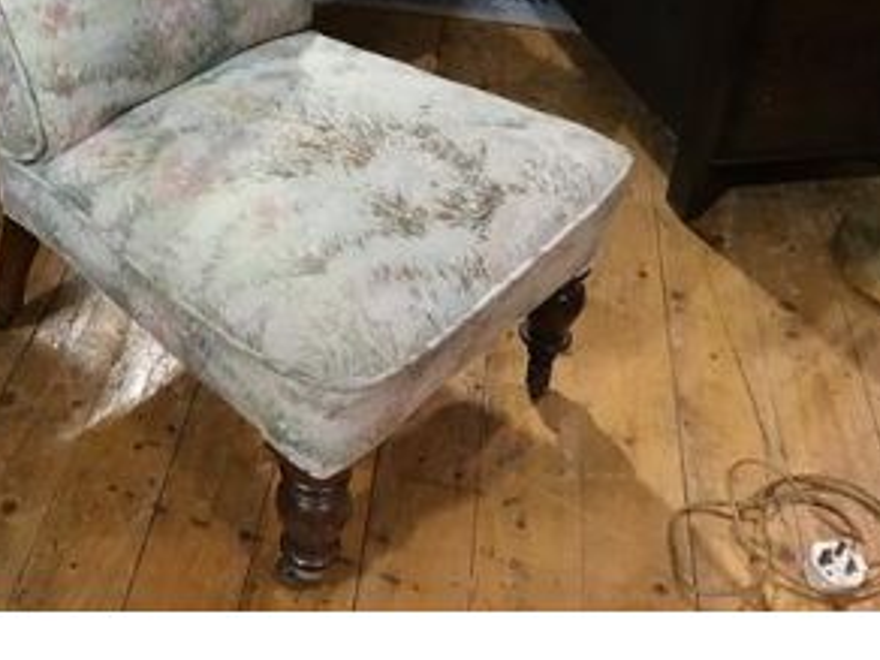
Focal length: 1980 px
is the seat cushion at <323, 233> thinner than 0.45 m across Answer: nope
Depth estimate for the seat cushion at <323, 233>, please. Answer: 1.94 m
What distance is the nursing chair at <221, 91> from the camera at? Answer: 2.17 m
